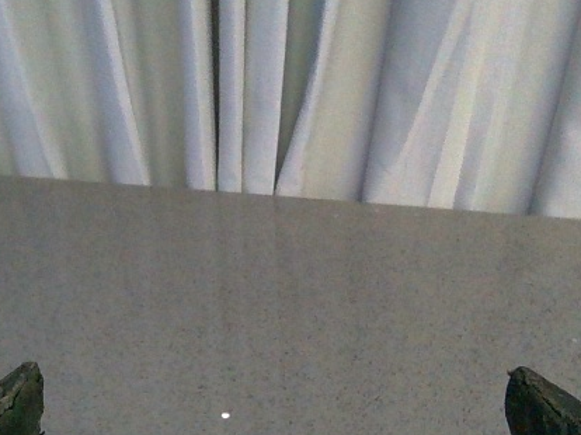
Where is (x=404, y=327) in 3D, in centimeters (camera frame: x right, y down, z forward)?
(9.4, 9.2, 47.3)

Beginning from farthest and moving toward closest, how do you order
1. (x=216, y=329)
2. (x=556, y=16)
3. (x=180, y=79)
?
(x=180, y=79), (x=556, y=16), (x=216, y=329)

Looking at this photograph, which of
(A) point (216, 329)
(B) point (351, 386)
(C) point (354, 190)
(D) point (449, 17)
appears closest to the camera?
(B) point (351, 386)

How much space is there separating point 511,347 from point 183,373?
0.854ft

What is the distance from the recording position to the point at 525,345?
0.460m

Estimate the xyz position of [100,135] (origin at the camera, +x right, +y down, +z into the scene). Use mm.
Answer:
(-243, -105, 701)

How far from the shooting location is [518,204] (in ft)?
2.191

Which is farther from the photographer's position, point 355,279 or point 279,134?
point 279,134

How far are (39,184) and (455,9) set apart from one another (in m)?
0.521

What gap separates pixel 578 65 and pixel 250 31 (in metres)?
0.316

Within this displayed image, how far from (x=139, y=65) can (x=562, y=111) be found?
0.452 meters

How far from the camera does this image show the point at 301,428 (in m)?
0.374

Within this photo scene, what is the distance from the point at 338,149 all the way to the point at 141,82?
0.244 meters

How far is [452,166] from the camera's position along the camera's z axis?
0.629 m

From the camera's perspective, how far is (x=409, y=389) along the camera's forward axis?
1.350 ft

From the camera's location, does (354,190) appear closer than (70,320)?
No

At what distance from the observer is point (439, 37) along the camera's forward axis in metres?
0.544

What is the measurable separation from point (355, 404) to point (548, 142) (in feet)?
1.246

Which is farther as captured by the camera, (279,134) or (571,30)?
(279,134)

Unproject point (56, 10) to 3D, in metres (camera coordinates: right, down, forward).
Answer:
(-0.267, -0.237, 0.628)

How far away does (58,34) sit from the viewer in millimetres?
643

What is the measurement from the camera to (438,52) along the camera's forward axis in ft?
1.812

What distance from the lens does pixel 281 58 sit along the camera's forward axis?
0.585 metres
